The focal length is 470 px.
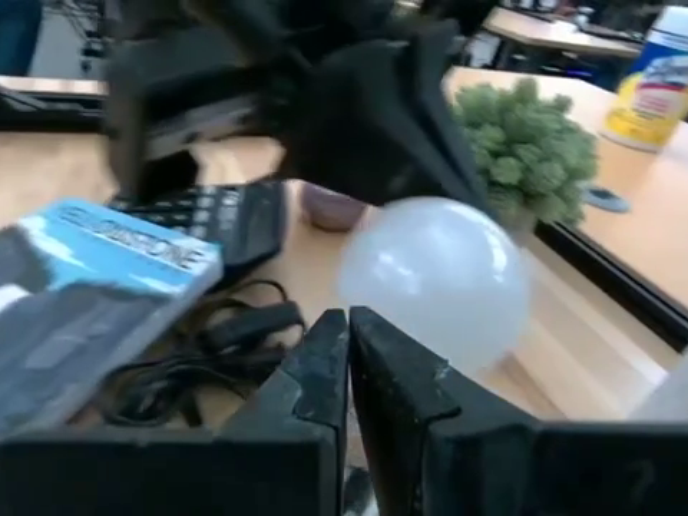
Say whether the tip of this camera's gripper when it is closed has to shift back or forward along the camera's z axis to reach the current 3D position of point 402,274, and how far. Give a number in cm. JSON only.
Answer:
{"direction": "forward", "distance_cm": 2.1}

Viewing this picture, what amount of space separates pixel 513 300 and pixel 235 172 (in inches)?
14.75

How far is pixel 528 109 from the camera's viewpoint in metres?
0.345

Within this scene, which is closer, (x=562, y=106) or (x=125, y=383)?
(x=125, y=383)

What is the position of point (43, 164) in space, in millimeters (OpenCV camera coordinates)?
(-277, -87, 405)

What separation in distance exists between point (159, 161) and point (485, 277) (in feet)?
0.324

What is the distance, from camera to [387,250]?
0.134 metres

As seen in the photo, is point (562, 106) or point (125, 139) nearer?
point (125, 139)

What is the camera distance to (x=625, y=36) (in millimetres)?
2536

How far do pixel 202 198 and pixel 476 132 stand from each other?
0.213 m

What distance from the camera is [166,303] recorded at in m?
0.249

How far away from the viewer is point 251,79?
143 mm

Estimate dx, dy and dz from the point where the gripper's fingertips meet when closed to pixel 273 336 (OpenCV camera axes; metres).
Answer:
(-0.044, 0.029, 0.168)

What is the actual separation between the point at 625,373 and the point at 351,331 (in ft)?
1.011

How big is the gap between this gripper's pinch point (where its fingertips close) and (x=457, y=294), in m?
0.037

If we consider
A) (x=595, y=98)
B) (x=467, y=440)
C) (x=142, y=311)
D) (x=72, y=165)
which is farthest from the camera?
(x=595, y=98)

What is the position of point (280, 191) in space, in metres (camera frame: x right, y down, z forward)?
(-0.050, -0.051, 0.358)

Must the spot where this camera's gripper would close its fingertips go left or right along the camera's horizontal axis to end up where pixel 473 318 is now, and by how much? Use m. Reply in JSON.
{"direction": "right", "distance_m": 0.034}

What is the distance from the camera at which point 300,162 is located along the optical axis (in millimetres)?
168

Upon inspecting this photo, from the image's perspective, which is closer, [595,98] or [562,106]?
[562,106]

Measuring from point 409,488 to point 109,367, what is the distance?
195mm

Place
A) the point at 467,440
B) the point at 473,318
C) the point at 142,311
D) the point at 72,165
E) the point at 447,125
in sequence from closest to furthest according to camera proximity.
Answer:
1. the point at 467,440
2. the point at 473,318
3. the point at 447,125
4. the point at 142,311
5. the point at 72,165

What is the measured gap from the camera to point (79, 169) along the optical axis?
16.06 inches

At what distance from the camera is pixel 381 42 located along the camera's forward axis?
15.0 cm

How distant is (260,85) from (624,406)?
0.975 feet

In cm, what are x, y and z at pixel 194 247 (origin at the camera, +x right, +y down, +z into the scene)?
(-9.4, -0.7, 28.4)

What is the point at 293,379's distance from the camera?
0.070 meters
